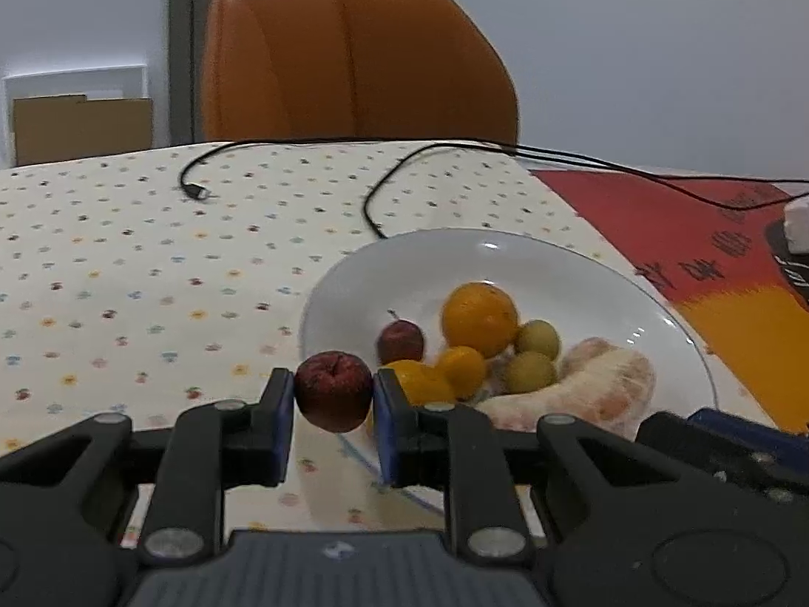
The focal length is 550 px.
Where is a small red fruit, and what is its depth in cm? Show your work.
Pixel: (400, 341)
Endpoints: (376, 344), (424, 337)
Apparent size = √((424 - 376)² + (344 - 337)²) = 49 px
Physical size ≈ 2.4 cm
Distance = focal length × physical size / apparent size = 550 × 2.4 / 49 = 26.9 cm
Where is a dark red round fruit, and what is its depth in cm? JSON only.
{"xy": [333, 391], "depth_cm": 13.7}
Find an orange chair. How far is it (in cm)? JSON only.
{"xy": [350, 62], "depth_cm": 68.4}
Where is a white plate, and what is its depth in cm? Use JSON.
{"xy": [417, 269], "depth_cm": 30.9}
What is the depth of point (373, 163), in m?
0.497
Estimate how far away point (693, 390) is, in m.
0.226
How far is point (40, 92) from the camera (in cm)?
143.3
